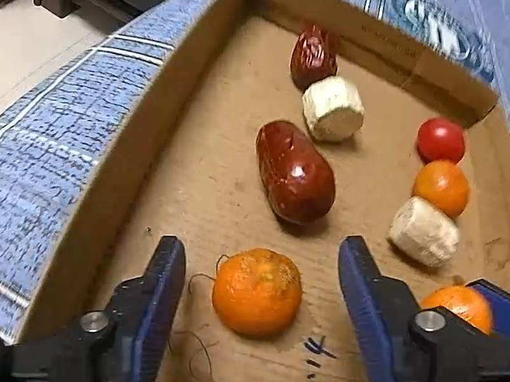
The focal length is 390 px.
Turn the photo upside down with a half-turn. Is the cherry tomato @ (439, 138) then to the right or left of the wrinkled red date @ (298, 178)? left
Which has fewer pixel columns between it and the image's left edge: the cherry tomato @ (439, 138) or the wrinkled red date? the wrinkled red date
